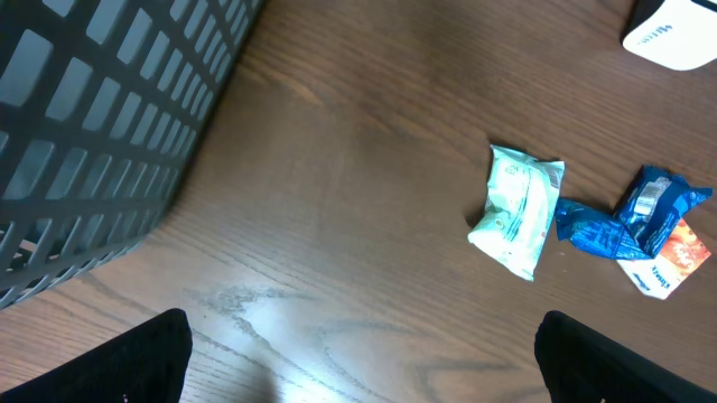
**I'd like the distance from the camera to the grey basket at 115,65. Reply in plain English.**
The camera is 176 millimeters from the grey basket.

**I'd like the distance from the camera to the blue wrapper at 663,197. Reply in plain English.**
The camera is 356 millimeters from the blue wrapper at 663,197.

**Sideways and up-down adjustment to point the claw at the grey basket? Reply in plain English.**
Adjust 119 millimeters left and 55 millimeters up.

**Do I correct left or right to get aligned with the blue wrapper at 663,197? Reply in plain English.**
Looks like right.

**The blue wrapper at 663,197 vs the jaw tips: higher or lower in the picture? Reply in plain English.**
In the picture, the blue wrapper at 663,197 appears higher than the jaw tips.

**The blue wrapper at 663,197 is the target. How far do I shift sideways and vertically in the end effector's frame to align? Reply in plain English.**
In the gripper frame, pointing the fingers straight at the blue wrapper at 663,197 calls for a shift of 300 millimeters right and 80 millimeters down.

